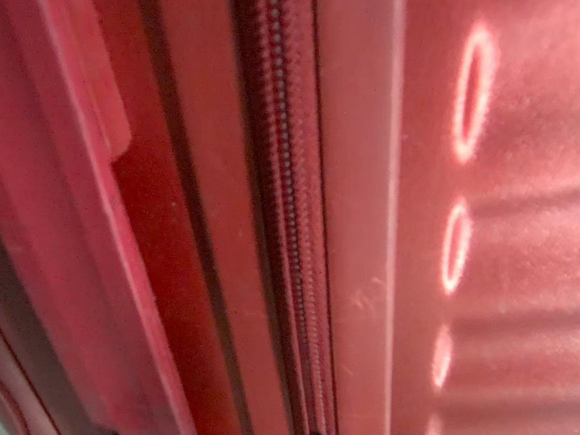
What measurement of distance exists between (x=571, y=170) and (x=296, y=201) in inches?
2.07

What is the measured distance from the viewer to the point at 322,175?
0.08 meters

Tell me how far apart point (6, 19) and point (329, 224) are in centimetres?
6.7

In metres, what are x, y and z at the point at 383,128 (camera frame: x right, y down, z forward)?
(0.017, -0.015, 0.074)

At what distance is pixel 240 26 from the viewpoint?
2.51 inches

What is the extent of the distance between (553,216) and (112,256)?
9.0 centimetres

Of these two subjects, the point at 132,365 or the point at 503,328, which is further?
the point at 503,328

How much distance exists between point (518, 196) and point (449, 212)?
1.3 centimetres

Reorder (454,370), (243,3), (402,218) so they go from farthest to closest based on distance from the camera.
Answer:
(454,370)
(402,218)
(243,3)

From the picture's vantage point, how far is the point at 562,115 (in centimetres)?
7.6

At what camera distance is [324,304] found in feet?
0.31

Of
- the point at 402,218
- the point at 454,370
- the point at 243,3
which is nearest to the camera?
the point at 243,3

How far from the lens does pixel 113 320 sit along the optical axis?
67mm

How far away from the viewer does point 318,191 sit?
0.08 meters

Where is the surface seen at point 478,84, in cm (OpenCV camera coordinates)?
(3.2, -2.1, 7.2)

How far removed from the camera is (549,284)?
0.10 m

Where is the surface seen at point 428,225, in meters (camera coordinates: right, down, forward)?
(0.029, 0.002, 0.086)

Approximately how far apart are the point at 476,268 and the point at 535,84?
0.126 feet

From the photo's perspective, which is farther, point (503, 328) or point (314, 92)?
point (503, 328)

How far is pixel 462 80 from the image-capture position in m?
0.07

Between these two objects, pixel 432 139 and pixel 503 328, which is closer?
pixel 432 139

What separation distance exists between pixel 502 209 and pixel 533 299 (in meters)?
0.03

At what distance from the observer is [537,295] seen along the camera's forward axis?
97 millimetres
